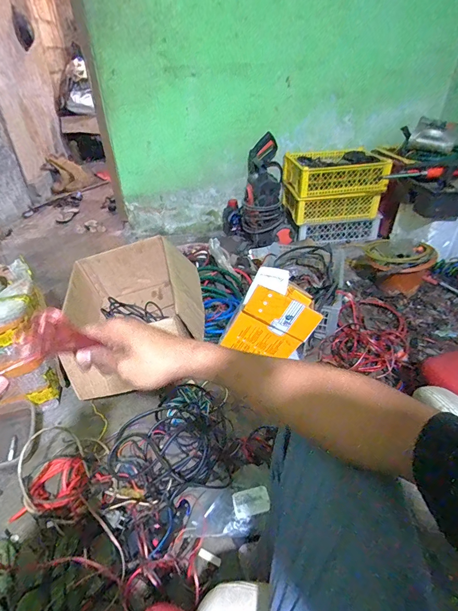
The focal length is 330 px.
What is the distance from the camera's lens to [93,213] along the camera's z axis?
87.54 inches

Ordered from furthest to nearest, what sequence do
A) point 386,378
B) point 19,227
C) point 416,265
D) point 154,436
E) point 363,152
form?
point 19,227 → point 363,152 → point 416,265 → point 386,378 → point 154,436

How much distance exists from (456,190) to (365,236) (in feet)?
1.525

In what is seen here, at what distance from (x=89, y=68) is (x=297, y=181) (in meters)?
1.029

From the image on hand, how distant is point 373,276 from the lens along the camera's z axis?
1.354 metres

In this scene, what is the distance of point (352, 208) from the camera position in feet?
5.165

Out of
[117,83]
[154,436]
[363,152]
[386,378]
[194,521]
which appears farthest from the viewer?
[363,152]

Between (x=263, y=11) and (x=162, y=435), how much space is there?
1561 mm

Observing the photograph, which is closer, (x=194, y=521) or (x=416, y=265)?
(x=194, y=521)

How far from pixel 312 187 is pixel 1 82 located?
6.734 feet

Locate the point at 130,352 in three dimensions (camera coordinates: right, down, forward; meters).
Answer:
(-0.100, 0.047, 0.339)

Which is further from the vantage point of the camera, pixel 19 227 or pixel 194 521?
pixel 19 227

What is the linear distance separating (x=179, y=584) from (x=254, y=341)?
1.854 feet

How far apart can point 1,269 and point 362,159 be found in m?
1.559

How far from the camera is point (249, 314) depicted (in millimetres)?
902

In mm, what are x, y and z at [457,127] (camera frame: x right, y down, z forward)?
(918, -715, 1342)

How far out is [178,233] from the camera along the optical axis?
1.817 metres

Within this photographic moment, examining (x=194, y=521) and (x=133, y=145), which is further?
(x=133, y=145)

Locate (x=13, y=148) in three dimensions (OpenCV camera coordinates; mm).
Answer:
(-1400, -1023, 2176)

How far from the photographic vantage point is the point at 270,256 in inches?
55.21

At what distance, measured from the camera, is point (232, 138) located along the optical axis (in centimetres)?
160.6

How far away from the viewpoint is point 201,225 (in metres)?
1.853

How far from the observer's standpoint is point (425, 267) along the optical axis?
123.9 centimetres
